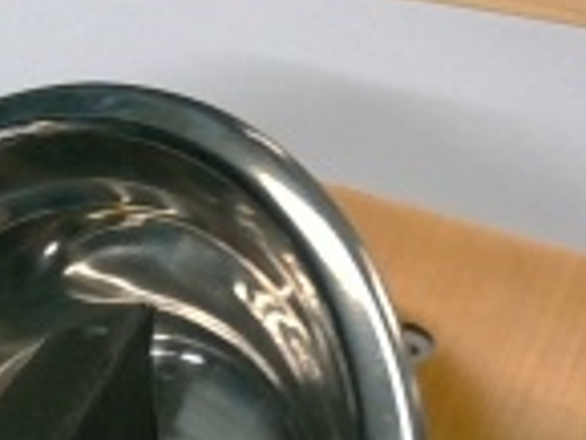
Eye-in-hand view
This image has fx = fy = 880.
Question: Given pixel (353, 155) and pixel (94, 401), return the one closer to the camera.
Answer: pixel (94, 401)

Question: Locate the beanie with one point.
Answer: not in frame

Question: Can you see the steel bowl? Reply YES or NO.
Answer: YES

